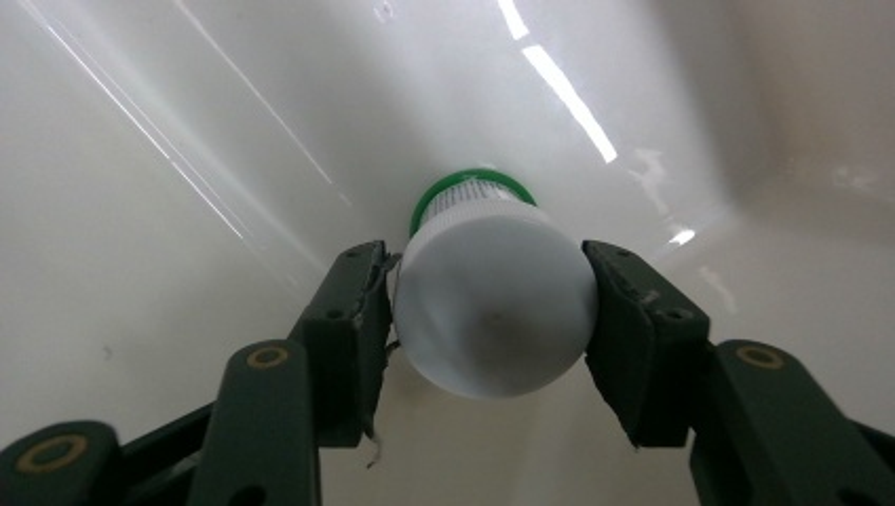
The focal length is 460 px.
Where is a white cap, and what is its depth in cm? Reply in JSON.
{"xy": [494, 298], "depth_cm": 8.5}
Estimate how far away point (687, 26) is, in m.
0.12
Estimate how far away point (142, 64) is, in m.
0.13
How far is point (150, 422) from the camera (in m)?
0.17
